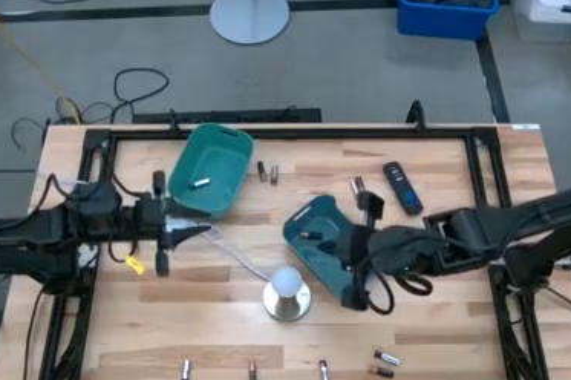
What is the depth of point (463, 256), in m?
0.64
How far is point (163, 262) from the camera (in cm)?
80.6
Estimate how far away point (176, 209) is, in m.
0.84
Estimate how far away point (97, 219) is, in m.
0.75
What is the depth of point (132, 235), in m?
0.82
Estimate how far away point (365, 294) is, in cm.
72.9
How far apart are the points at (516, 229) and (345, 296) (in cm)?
25.2
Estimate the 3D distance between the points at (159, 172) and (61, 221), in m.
0.18
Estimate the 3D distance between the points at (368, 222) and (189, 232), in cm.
30.9
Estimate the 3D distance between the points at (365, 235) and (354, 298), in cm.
9.7
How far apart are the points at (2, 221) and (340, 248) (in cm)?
53.4
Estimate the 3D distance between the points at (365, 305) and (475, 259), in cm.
17.9
